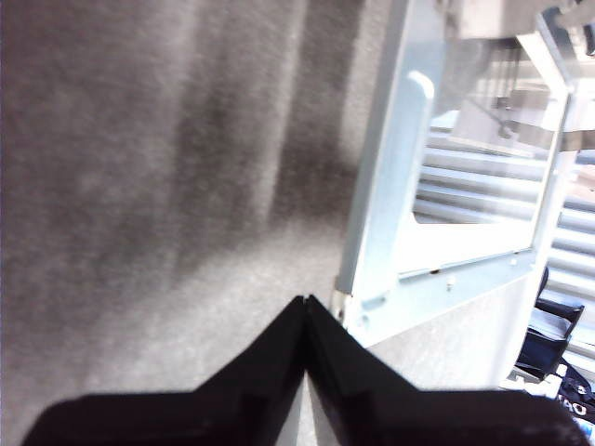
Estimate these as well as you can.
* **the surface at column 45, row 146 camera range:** 89mm
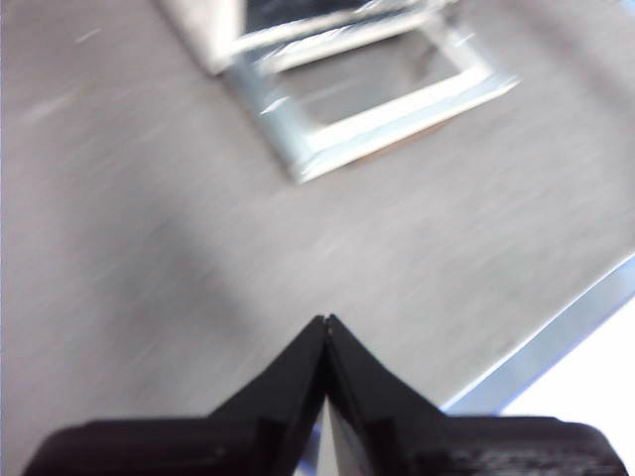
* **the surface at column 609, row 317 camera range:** 450mm
